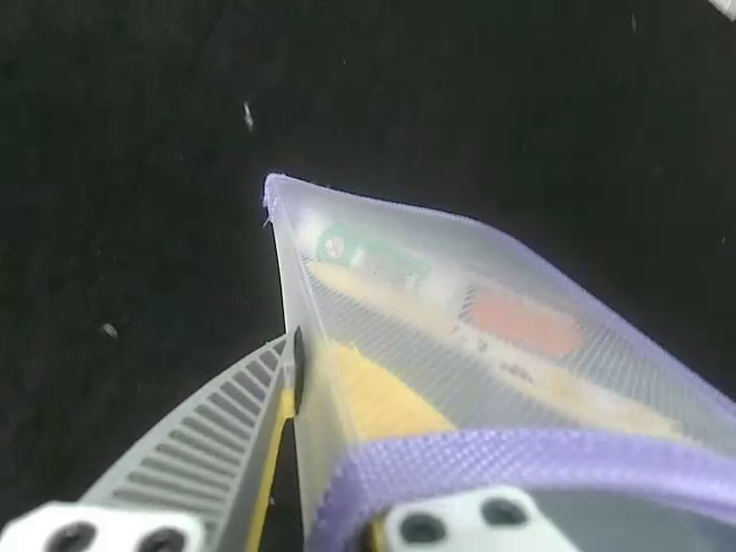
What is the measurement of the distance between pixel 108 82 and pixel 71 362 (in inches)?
5.25

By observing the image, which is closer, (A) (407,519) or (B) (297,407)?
(A) (407,519)

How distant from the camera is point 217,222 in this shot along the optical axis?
25.8 centimetres

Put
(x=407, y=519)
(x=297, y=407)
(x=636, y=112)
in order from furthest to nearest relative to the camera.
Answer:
(x=636, y=112), (x=297, y=407), (x=407, y=519)

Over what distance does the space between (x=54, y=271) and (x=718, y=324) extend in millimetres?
370

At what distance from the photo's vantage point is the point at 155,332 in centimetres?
25.7

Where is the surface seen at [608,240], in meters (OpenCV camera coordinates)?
(0.145, -0.016, 0.300)

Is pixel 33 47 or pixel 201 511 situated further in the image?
pixel 33 47

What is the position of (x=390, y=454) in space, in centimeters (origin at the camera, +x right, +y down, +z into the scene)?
(0.6, 3.1, 8.7)

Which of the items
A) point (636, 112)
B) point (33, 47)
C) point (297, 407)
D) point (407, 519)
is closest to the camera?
point (407, 519)

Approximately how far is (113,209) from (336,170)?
109mm

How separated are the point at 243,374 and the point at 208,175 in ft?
0.533

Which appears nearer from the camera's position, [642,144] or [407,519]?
[407,519]

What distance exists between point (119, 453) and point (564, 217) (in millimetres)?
264

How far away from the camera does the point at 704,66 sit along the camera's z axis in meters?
0.300

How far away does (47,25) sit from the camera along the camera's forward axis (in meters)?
0.237

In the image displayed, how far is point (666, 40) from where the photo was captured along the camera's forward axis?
29.4 centimetres

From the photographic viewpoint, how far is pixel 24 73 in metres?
0.237

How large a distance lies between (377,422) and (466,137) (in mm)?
215

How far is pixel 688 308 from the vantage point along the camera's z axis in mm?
313

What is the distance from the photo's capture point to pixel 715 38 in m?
0.299

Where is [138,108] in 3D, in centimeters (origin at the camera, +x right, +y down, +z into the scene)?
(-10.2, -7.5, 24.7)

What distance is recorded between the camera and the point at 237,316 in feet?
0.866
